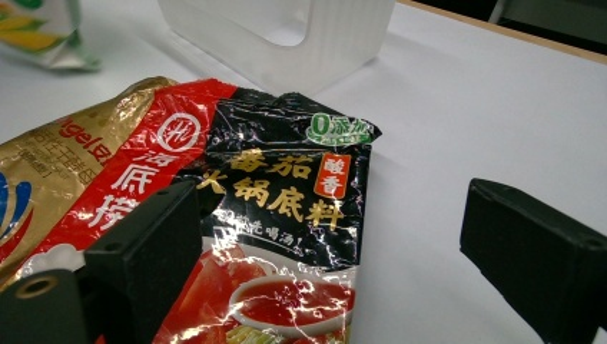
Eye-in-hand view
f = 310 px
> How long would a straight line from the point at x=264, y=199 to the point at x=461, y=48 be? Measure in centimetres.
~30.0 cm
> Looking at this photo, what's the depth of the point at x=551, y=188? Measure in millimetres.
~207 mm
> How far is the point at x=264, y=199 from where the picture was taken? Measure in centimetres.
~15.3 cm
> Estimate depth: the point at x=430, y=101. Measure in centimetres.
~26.8 cm
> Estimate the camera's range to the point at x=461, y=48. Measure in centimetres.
~33.3 cm
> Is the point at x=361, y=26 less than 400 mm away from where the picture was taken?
Yes
